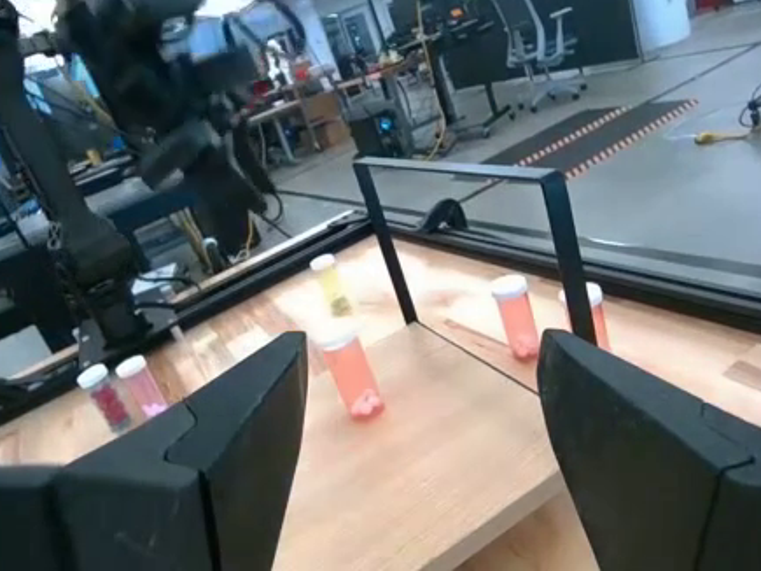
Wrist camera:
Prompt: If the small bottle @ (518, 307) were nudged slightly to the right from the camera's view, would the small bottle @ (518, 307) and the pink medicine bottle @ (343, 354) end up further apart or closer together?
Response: further apart

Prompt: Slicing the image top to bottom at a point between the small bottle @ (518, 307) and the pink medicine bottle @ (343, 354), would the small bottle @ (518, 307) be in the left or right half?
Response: right

